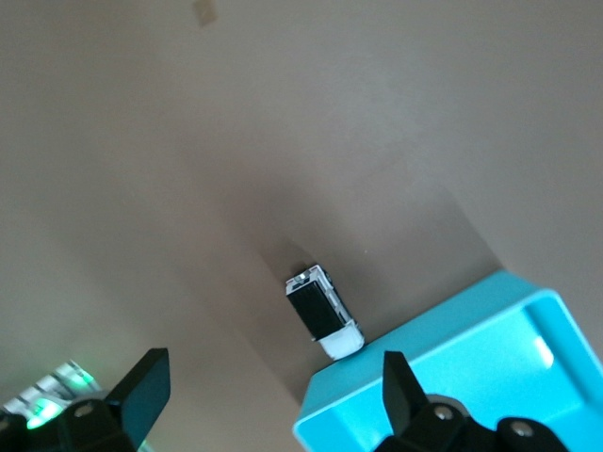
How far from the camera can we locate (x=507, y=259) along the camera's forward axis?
0.454m

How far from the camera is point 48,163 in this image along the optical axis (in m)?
0.491

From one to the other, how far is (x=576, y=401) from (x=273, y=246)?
45.0cm

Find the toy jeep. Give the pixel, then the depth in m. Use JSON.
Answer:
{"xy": [323, 314], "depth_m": 0.437}

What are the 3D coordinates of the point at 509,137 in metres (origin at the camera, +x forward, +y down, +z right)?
(0.425, -0.106, 0.241)

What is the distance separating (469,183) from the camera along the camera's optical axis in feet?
1.444

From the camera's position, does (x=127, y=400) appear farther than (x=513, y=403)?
No

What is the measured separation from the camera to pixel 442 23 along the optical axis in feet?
1.341

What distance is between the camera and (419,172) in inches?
17.48

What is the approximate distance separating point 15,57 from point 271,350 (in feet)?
1.684

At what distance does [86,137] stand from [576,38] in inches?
23.62

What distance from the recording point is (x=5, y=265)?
53.0 centimetres

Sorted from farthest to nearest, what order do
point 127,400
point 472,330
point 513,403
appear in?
point 513,403
point 472,330
point 127,400

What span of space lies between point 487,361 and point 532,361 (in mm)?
57

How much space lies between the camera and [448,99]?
0.424m

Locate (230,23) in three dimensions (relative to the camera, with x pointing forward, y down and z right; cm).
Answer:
(43.2, -24.4, -8.8)

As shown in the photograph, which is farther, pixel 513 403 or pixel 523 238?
pixel 513 403

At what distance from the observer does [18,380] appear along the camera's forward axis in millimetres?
567
